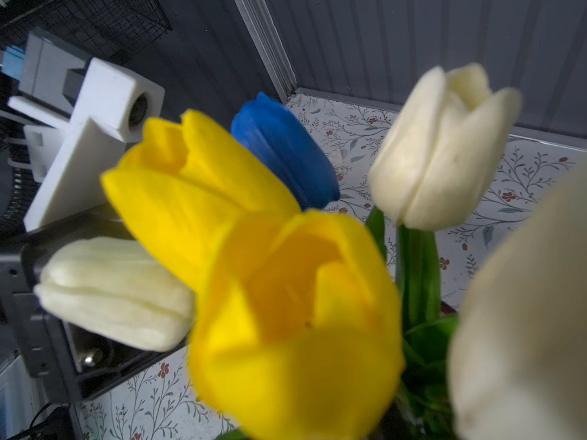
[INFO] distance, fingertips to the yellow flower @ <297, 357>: 4.9 centimetres
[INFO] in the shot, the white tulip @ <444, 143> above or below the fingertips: above
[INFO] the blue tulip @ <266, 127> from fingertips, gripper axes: 2.1 centimetres left, 7.5 centimetres up, 2.3 centimetres forward
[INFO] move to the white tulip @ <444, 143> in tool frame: 3.0 centimetres right, 7.3 centimetres up, 1.0 centimetres forward
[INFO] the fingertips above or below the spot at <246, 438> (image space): above
